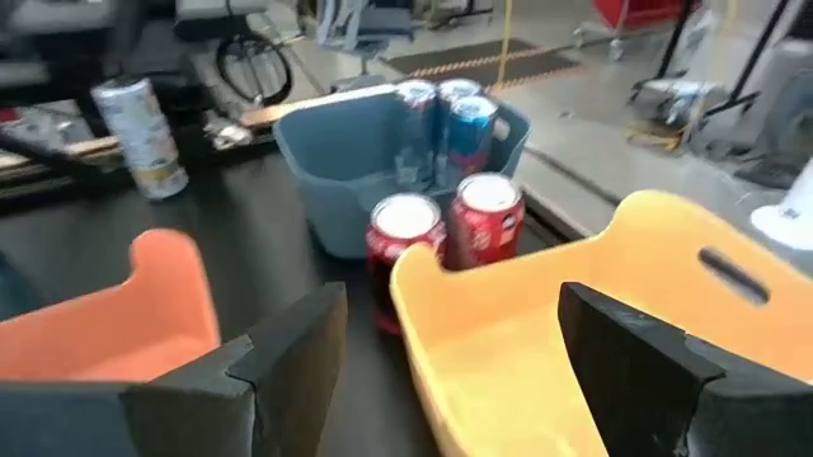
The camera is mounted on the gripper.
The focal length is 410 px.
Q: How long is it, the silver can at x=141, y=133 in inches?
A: Approximately 6.1 inches.
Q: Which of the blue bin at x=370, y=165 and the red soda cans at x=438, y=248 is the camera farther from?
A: The blue bin.
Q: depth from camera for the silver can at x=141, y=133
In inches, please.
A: Approximately 19.7 inches.
